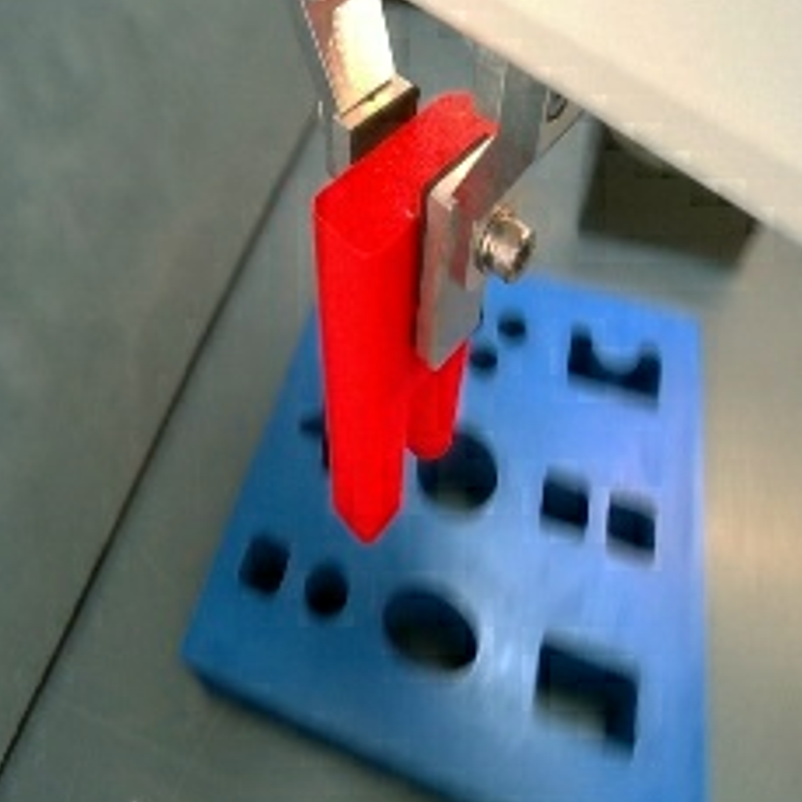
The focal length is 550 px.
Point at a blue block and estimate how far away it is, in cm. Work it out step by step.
Location: (523, 642)
Endpoints: (215, 565), (698, 565)
Size in pixels = 698 - 215 = 483 px
Real size ~ 23.4 cm
Distance = focal length * real size / size in pixels = 550 * 23.4 / 483 = 26.6 cm
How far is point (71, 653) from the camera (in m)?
0.31
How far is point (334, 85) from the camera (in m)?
0.12
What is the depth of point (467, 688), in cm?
24.1
